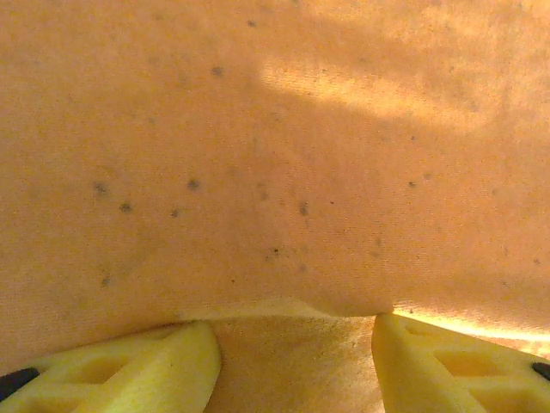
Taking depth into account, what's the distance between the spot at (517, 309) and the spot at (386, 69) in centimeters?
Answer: 8.7 cm
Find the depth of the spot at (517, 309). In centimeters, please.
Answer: 10.7 cm
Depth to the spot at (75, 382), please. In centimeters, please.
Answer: 6.3 cm
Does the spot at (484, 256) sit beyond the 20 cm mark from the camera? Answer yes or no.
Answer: no
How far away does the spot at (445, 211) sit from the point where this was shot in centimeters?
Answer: 9.6 cm
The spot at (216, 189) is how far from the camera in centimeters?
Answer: 7.7 cm
